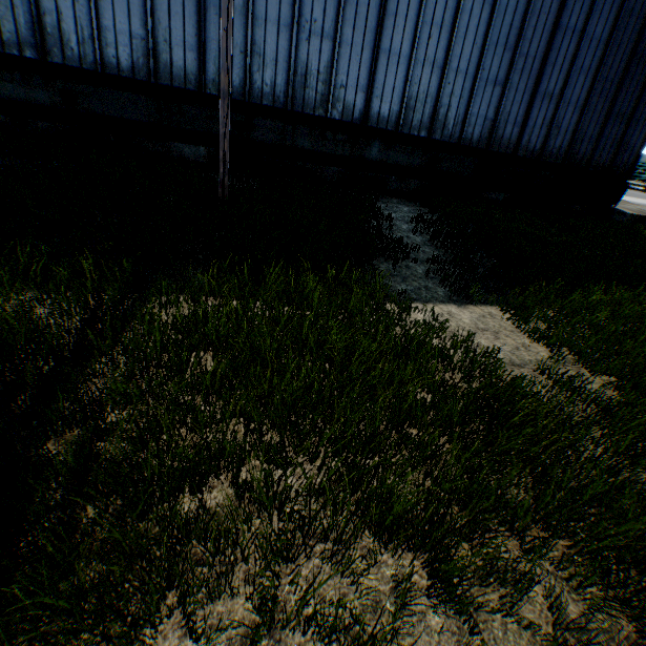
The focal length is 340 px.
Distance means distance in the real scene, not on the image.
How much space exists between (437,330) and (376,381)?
2328mm

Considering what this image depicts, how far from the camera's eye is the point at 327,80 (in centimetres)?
1189

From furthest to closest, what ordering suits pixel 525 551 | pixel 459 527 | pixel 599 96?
pixel 599 96 > pixel 525 551 > pixel 459 527

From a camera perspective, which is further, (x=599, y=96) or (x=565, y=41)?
(x=599, y=96)

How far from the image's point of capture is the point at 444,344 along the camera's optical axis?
556cm

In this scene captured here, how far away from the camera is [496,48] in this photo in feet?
42.8

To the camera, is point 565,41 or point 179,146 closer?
point 179,146

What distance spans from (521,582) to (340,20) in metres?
14.8

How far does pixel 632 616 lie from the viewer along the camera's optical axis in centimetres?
285

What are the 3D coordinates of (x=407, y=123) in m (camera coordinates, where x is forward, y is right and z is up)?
(13.21, 3.25, 7.75)

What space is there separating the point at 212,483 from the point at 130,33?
43.1 feet

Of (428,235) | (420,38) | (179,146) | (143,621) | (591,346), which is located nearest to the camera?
(143,621)

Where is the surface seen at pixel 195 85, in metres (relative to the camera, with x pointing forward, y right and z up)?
(10.91, -4.14, 7.69)

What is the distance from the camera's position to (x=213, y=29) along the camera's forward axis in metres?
10.5

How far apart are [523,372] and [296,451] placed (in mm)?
3989

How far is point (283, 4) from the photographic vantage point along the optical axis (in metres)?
10.7

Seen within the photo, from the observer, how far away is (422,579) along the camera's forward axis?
283cm

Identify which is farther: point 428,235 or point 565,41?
point 565,41

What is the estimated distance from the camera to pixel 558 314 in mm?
6936

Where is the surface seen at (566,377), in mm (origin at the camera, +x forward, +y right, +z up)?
(5179, 3711, -840)

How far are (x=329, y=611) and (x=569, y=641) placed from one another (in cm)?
204

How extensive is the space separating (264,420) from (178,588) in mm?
1514

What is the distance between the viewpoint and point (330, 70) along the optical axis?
11796 millimetres
